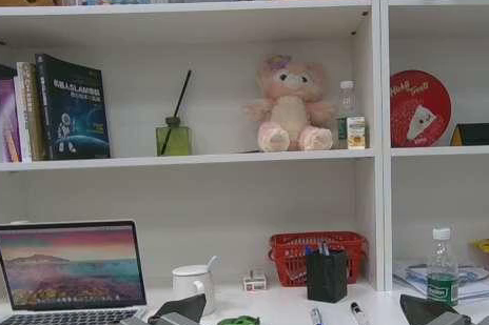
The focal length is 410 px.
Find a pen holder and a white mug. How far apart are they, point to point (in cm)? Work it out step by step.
Pen holder: pixel (327, 270), depth: about 90.8 cm
White mug: pixel (194, 279), depth: about 84.3 cm
Gap across the image: about 27.8 cm
Depth gap = 90.8 - 84.3 = 6.5 cm
Distance = sqrt(gap across the image^2 + depth gap^2) = sqrt(27.8^2 + 6.5^2) = 28.5 cm
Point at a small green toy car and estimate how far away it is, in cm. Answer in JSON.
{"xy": [245, 323], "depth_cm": 75.8}
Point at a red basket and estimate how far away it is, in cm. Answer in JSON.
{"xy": [287, 246], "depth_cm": 100.3}
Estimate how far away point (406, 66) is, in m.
1.159
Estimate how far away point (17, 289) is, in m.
0.876
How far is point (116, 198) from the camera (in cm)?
116.8
